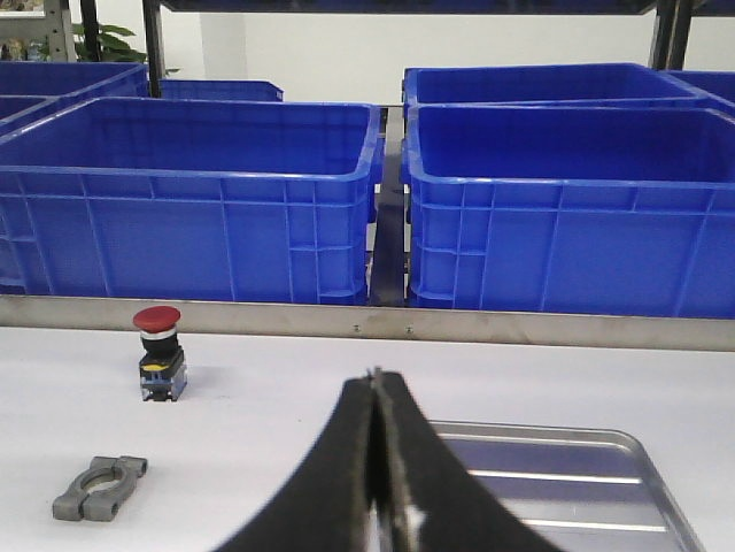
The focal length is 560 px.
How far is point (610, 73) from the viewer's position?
41.52 inches

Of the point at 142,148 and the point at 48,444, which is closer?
the point at 48,444

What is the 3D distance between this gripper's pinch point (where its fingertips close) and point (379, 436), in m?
0.026

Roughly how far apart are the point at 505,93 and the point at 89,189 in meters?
0.781

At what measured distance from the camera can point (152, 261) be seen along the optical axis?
60.5cm

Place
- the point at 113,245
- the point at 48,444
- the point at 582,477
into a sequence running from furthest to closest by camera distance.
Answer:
the point at 113,245 > the point at 48,444 > the point at 582,477

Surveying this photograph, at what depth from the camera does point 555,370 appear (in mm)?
550

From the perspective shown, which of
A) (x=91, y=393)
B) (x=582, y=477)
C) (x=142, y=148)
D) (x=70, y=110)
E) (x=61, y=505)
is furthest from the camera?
(x=142, y=148)

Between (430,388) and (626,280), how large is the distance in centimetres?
23.4

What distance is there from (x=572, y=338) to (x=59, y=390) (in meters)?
0.500

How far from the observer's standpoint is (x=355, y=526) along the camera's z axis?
0.066 m

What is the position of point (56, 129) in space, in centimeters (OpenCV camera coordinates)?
(-39.6, -17.2, 73.7)

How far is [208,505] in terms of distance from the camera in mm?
383

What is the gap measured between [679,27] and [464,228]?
1.869 metres

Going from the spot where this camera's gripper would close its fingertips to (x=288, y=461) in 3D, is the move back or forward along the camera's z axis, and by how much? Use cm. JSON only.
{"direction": "forward", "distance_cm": 30.7}

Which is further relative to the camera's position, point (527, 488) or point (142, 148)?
point (142, 148)

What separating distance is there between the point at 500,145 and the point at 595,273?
0.306 meters

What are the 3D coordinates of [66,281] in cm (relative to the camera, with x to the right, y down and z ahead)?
(-32.5, 2.0, 62.3)

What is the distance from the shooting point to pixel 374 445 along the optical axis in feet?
0.296

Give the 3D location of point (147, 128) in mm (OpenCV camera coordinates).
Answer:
(-320, -199, 843)

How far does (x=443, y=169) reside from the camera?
2.757ft

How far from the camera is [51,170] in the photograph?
0.560m

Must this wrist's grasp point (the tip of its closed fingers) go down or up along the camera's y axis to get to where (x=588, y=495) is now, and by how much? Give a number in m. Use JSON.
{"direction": "down", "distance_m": 0.127}

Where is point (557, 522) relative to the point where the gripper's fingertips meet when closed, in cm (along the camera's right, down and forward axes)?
(12.2, 13.5, 25.2)

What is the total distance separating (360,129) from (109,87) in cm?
46.2

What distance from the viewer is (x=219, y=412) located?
480mm

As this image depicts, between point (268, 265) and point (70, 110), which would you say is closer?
point (268, 265)
